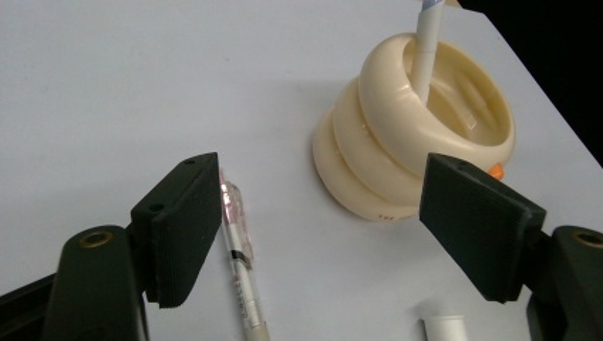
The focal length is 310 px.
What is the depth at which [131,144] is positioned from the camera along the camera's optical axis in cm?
19.0

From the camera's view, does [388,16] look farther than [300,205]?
Yes

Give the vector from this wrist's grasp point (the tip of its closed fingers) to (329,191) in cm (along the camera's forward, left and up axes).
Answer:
(11.2, -1.0, -1.3)

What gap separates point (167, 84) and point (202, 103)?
0.03m

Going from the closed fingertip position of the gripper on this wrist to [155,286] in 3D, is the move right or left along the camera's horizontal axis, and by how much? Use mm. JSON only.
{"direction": "left", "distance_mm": 43}

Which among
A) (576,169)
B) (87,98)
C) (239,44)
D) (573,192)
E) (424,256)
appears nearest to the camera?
(87,98)

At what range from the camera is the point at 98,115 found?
0.624 ft

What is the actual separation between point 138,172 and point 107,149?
23mm

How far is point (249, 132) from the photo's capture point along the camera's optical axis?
22.8 cm

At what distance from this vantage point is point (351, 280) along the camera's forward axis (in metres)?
0.21

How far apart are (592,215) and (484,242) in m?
0.41

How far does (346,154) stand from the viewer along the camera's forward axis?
0.20m

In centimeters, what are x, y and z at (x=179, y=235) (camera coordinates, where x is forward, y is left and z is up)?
(7.3, 2.9, -1.5)

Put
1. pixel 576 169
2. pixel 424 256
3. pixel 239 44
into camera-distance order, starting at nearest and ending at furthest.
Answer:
pixel 424 256, pixel 239 44, pixel 576 169

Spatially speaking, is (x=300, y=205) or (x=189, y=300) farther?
(x=300, y=205)

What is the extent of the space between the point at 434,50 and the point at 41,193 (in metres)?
0.23

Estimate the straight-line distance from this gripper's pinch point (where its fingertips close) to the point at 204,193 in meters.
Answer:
0.04

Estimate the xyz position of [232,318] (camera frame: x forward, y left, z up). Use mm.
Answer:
(169, 38, -82)

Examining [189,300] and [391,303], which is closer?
[189,300]

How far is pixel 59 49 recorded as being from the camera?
199 millimetres

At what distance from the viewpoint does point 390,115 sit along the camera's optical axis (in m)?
0.16

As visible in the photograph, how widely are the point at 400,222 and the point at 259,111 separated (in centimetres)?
14.1

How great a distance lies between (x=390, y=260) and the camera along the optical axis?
0.23 metres

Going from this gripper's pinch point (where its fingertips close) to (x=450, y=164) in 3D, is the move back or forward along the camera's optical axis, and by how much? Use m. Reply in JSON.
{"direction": "back", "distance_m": 0.021}

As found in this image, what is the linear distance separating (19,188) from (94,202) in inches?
1.35

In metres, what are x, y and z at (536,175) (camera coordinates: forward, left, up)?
(0.355, -0.273, -0.006)

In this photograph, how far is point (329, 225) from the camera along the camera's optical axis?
8.62 inches
